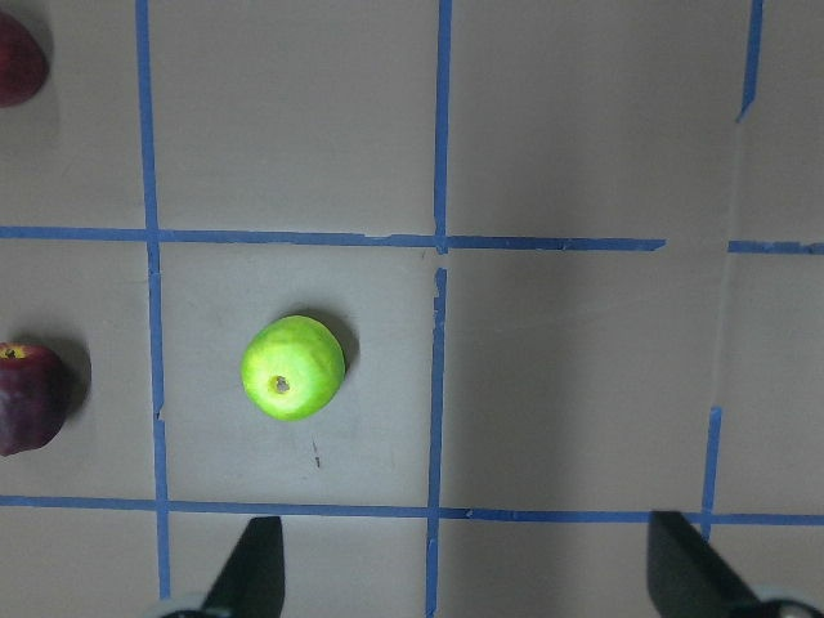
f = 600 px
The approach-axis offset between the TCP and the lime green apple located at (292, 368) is 28.4 centimetres.
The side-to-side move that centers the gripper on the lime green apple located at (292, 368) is 10.6 centimetres left.
